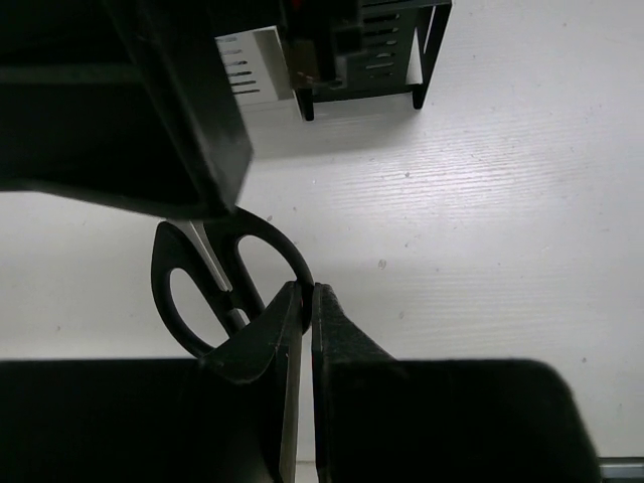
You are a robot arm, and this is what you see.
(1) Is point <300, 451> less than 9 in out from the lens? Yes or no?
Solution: no
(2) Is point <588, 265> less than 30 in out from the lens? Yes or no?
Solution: yes
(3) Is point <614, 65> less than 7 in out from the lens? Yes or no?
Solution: no
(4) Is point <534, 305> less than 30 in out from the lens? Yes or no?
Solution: yes
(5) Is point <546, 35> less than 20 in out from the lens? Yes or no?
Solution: yes
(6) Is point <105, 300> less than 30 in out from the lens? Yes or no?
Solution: yes
